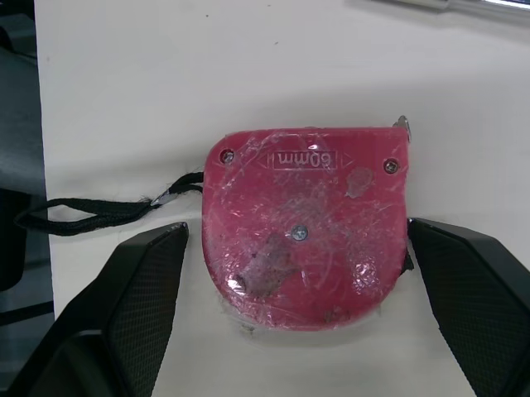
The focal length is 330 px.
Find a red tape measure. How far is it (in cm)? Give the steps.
Pixel: (307, 223)
Opposite edges: (202, 229), (407, 229)
Apparent size = 407 - 202 = 205 px
Real size ~ 5.6 cm
Distance from the camera = focal length * real size / apparent size = 330 * 5.6 / 205 = 9.0 cm
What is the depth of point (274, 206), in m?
0.087
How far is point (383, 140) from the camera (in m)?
0.092
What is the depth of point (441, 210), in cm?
10.9
